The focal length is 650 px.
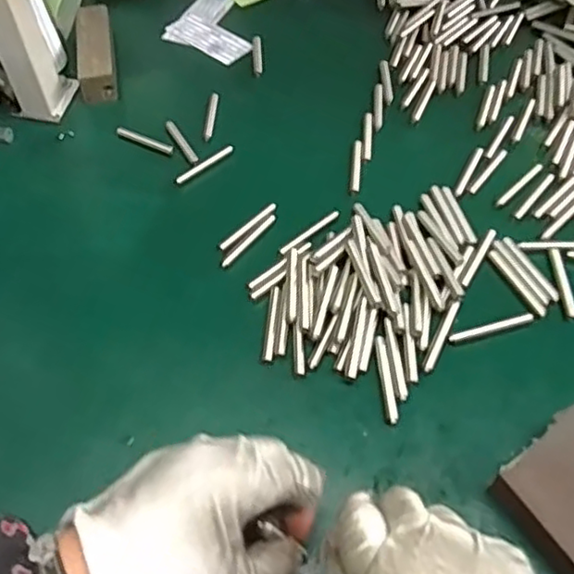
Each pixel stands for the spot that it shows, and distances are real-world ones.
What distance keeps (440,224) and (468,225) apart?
2.1 cm

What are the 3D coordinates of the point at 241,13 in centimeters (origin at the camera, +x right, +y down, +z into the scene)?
(-5.0, -30.0, 68.4)

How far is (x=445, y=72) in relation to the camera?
0.603 metres

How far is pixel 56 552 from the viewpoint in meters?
0.285

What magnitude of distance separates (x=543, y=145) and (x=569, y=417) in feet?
0.842

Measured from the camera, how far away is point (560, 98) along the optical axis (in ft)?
1.881

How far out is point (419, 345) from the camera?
1.407 feet

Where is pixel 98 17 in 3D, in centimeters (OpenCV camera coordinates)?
(-19.0, -27.3, 62.9)

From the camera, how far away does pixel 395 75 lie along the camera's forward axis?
60.3cm

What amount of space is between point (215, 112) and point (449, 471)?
361 millimetres

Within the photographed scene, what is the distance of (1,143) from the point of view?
567mm

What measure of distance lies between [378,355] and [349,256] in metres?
0.077

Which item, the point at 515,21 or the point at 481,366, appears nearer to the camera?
the point at 481,366

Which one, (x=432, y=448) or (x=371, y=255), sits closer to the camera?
(x=432, y=448)

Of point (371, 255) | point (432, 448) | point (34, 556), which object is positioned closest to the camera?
point (34, 556)

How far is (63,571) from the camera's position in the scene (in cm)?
27.9

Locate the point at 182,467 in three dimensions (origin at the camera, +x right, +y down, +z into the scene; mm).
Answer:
(-48, 82, 306)

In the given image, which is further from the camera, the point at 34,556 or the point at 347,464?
the point at 347,464

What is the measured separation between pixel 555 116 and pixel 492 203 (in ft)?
0.406

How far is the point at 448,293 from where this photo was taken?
0.449m

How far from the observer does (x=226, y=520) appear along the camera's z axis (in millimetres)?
293

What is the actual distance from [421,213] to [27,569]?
0.351 m

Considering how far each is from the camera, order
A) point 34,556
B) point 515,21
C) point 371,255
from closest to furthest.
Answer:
point 34,556 < point 371,255 < point 515,21
